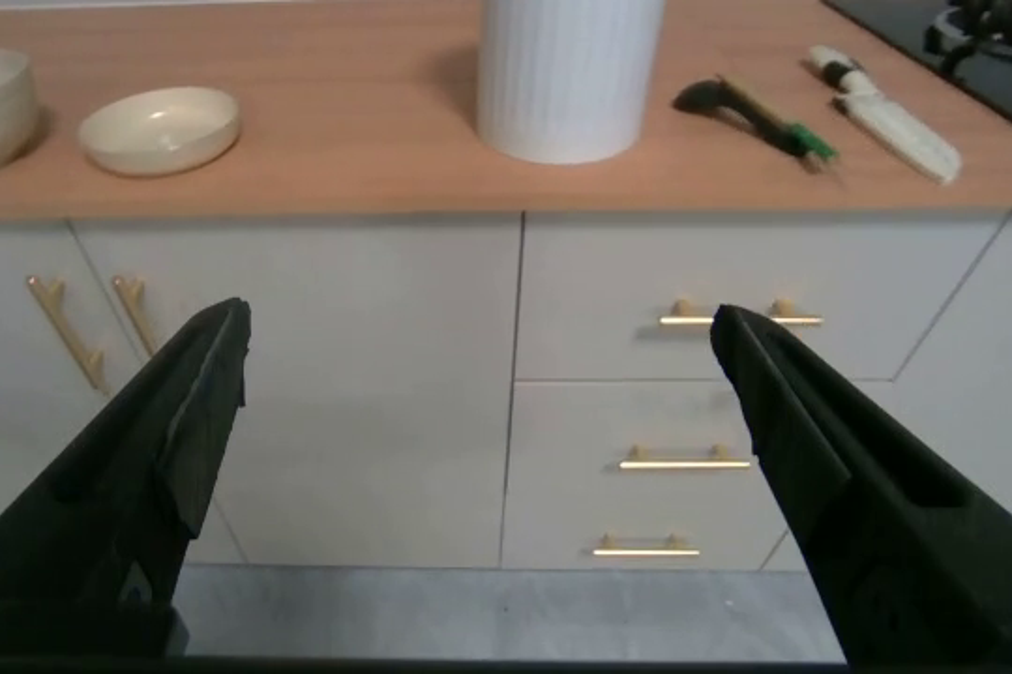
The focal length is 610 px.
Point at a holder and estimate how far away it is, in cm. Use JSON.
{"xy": [570, 85], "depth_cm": 44.0}
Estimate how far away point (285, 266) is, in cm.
52.7
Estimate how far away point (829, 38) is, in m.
0.672
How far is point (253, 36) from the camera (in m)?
0.760
